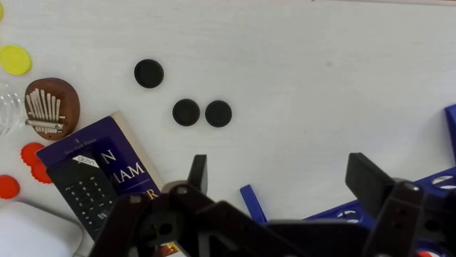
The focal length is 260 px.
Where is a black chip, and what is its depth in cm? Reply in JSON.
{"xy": [149, 73], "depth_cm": 29.3}
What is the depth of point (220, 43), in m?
0.289
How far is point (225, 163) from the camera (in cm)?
33.2
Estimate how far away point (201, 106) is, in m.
0.310
